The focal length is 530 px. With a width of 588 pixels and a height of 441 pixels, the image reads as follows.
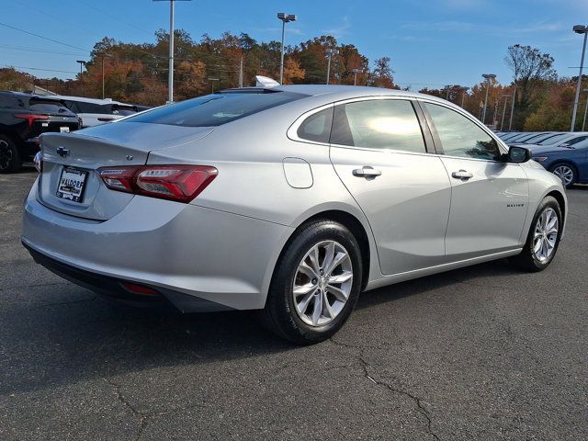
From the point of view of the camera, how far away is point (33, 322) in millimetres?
3371

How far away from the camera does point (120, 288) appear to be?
266 cm

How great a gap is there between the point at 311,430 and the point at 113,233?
133 cm

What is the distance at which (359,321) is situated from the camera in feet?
12.0

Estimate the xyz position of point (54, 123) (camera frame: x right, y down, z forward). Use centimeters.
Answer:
(-477, -193, 1059)

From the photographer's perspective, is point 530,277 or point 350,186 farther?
point 530,277

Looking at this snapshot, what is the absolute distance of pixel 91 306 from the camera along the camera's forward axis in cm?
369

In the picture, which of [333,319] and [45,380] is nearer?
[45,380]

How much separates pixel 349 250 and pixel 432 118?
142cm

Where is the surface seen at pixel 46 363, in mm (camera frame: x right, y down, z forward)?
(-1323, 763, 2838)

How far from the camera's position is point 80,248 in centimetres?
274

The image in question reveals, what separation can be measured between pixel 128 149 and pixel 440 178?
2.21 meters

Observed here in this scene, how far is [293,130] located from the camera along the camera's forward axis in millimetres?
3131

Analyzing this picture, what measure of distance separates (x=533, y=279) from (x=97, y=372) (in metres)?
3.86

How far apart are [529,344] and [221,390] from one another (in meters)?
2.00

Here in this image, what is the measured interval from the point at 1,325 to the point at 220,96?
2.12 metres

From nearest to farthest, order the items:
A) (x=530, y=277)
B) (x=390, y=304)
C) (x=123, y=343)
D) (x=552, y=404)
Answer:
(x=552, y=404) → (x=123, y=343) → (x=390, y=304) → (x=530, y=277)

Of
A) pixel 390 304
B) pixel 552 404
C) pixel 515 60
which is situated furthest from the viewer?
pixel 515 60

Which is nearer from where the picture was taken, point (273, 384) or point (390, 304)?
point (273, 384)

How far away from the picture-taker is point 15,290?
13.0ft

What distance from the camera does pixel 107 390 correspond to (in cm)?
260

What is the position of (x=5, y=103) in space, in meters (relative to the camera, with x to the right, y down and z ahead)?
(-5.58, -2.26, 10.25)

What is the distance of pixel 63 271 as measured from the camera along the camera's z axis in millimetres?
2865
